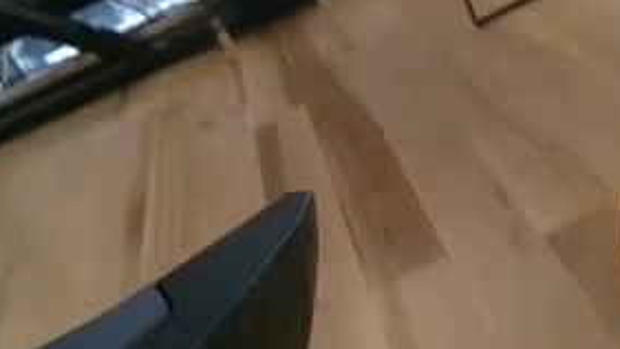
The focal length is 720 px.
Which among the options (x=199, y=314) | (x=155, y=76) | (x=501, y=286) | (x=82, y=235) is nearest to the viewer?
(x=199, y=314)

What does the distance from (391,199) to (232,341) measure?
1.139 feet

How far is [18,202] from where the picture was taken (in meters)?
0.634

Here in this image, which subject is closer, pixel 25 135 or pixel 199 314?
pixel 199 314

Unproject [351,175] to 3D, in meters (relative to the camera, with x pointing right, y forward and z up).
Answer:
(0.028, 0.453, 0.000)

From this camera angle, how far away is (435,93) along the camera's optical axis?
48.8 cm

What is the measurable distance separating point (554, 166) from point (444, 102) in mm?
116

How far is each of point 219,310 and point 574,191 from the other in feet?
1.048

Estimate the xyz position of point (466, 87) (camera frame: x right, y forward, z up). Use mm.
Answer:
(108, 478, 59)

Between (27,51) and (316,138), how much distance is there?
0.477m

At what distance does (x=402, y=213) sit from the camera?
1.322 ft

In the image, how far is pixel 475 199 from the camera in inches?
15.11

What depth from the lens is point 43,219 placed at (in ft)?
1.933

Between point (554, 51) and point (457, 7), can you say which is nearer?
point (554, 51)

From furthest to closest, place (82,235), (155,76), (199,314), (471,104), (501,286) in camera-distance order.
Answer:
(155,76) > (82,235) > (471,104) > (501,286) > (199,314)

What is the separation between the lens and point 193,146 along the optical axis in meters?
0.581

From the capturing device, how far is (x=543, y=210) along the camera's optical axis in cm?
35.5

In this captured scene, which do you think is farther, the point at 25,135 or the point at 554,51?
the point at 25,135

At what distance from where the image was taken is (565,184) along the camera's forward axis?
362mm

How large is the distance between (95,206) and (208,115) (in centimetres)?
11.3

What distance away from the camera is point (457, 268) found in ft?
1.157

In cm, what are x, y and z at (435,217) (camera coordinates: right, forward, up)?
(7.0, 38.9, -2.3)

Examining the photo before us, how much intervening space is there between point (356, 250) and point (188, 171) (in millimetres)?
199
